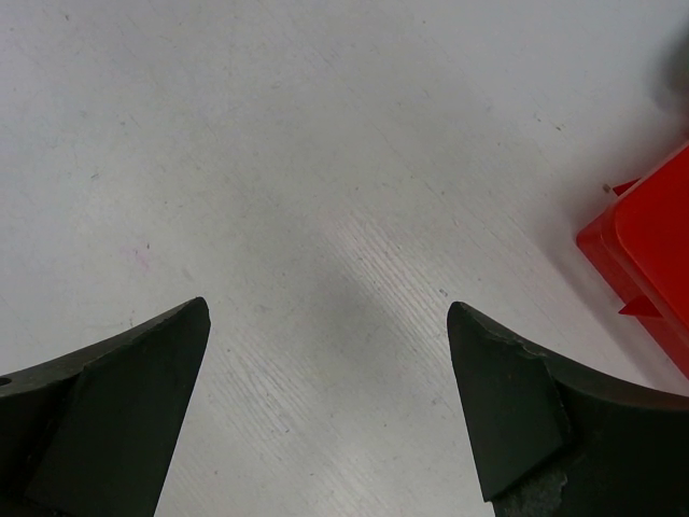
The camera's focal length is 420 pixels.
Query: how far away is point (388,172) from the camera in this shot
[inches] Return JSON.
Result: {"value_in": 12.0}
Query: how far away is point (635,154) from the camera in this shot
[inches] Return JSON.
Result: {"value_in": 11.8}
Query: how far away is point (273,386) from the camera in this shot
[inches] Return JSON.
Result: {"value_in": 11.8}
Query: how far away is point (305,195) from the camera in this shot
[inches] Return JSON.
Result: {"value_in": 12.0}
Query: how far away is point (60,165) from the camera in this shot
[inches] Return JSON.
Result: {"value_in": 12.3}
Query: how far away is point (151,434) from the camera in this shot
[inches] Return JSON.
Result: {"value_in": 4.2}
